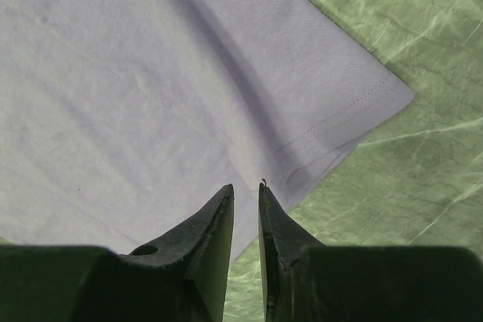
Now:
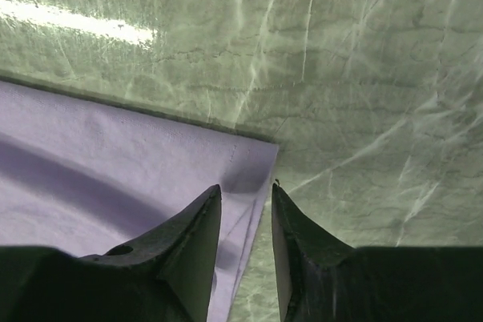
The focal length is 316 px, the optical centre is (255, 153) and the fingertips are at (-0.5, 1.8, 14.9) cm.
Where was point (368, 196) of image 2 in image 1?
[441, 168]
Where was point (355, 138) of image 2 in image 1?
[465, 111]
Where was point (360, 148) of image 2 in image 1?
[464, 121]
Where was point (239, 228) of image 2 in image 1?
[322, 160]
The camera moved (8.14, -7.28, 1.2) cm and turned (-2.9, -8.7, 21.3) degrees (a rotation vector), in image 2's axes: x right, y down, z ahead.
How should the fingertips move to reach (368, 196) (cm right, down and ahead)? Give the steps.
Same point in image 1: (441, 168)
Lens distortion: small
Without the rotation = (441, 168) rotated by (2.9, 8.7, -21.3) degrees = (501, 67)
Parallax in x = 501 − 368 = 133 px
Pixels from centre = 501 − 255 = 246 px
Depth = (focal length × move right − pixels from centre × move ahead) / parallax = (316 × 8.14 − 246 × 1.2) / 133 = (2572.24 − 295.2) / 133 = 2277.04 / 133 = 17.1 cm
Right of the camera = (x − centre x) × depth / focal length = (368 − 255) × 17.1 / 316 = 6.1 cm
Down from the camera = (y − centre y) × depth / focal length = (196 − 153) × 17.1 / 316 = 2.3 cm
Offset = (right, down, depth) − fingertips = (6.1, 2.3, 17.1) − (-0.5, 1.8, 14.9) = (6.6, 0.5, 2.2) cm
Is that point where the fingertips would close? no
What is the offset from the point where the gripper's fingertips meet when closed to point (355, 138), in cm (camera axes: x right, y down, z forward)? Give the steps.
Same point in image 1: (465, 111)
Lens distortion: small
Without the rotation = (465, 111) rotated by (2.9, 8.7, -21.3) degrees = (507, -4)
Parallax in x = 507 − 355 = 152 px
Pixels from centre = 507 − 255 = 252 px
Depth = (focal length × move right − pixels from centre × move ahead) / parallax = (316 × 8.14 − 252 × 1.2) / 152 = (2572.24 − 302.4) / 152 = 2269.84 / 152 = 14.9 cm
Right of the camera = (x − centre x) × depth / focal length = (355 − 255) × 14.9 / 316 = 4.7 cm
Down from the camera = (y − centre y) × depth / focal length = (138 − 153) × 14.9 / 316 = -0.7 cm
Offset = (right, down, depth) − fingertips = (4.7, -0.7, 14.9) − (-0.5, 1.8, 14.9) = (5.2, -2.5, 0.0) cm
Is that point where the fingertips would close? no
